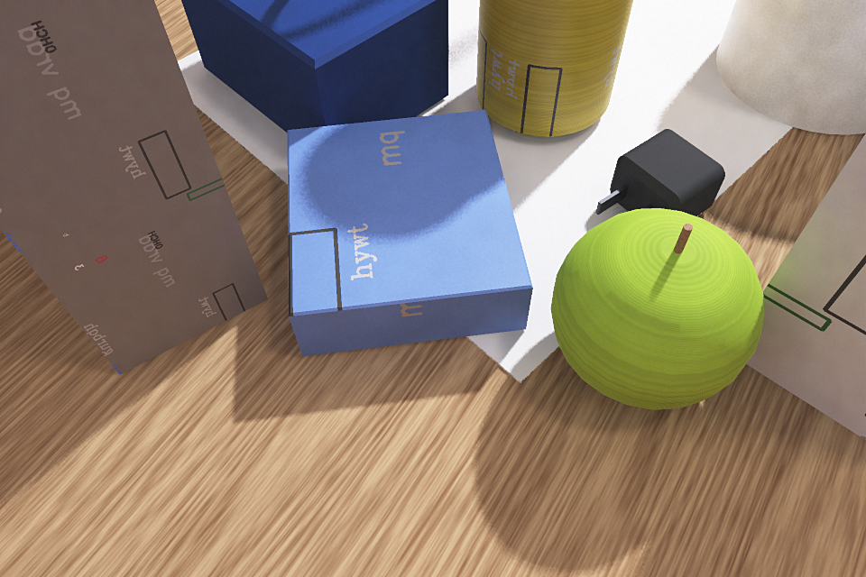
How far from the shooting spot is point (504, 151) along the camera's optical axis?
11.86 inches

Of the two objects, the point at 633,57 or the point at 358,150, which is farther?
the point at 633,57

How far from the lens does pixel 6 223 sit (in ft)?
0.578

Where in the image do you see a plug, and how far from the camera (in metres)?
[665,177], 0.257 metres

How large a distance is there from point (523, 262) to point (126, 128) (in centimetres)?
12.6

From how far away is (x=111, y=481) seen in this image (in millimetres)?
219

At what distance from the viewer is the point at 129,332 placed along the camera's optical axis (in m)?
0.229

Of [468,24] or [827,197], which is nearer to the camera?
[827,197]

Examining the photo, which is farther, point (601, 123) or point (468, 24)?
point (468, 24)

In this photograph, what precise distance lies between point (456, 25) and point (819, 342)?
237 millimetres

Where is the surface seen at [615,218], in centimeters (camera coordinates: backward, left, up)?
(-21.2, -5.6, 2.2)

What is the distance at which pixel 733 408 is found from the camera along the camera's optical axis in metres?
0.229

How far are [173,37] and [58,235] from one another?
20.8cm

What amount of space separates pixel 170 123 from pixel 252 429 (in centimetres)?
10.2

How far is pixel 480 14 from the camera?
27.9 cm

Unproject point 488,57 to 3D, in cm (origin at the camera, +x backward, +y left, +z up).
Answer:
(-28.3, -2.3, 9.6)

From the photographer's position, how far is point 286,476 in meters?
0.219

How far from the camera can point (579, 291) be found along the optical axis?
20.1cm
